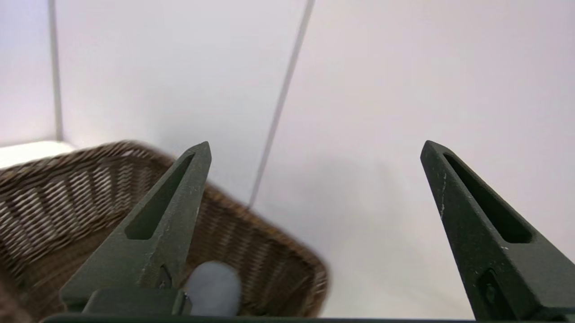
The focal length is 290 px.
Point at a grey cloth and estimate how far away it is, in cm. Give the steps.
Position in the image: (214, 287)
Edge pixels: (184, 287), (241, 289)
Size in the image = √((241 − 184)² + (289 − 287)²) = 57 px
Physical size ≈ 5.6 cm
Distance = focal length × physical size / size in the image = 290 × 5.6 / 57 = 28.5 cm
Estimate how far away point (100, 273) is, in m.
0.07
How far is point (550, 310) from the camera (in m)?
0.06
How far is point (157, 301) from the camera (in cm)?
6.1
